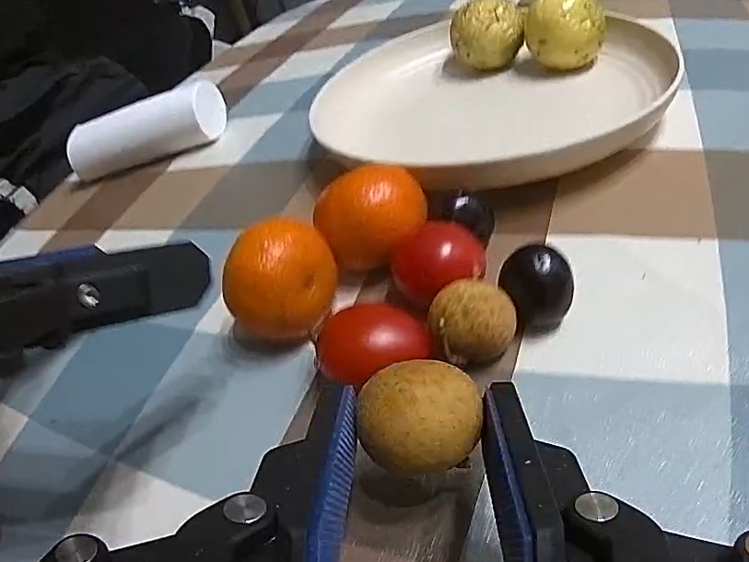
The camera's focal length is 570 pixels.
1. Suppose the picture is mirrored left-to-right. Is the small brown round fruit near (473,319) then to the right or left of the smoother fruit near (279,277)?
left
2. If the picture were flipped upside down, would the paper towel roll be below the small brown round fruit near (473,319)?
yes
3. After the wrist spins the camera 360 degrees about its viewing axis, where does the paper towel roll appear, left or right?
left
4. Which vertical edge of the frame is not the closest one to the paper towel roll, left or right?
right
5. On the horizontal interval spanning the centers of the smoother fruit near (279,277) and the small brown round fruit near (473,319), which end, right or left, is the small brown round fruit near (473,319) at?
right
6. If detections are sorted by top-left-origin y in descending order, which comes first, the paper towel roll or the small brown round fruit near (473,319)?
the small brown round fruit
